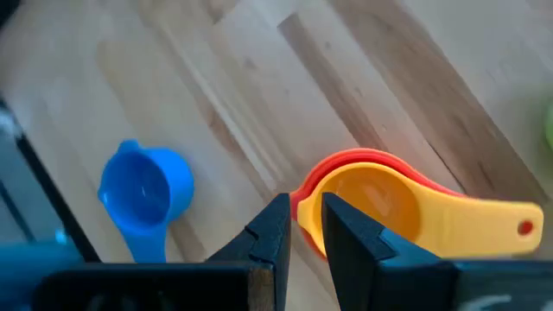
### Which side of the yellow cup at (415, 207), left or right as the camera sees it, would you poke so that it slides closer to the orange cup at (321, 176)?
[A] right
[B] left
A

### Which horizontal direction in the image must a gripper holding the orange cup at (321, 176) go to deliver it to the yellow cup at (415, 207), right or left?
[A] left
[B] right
B

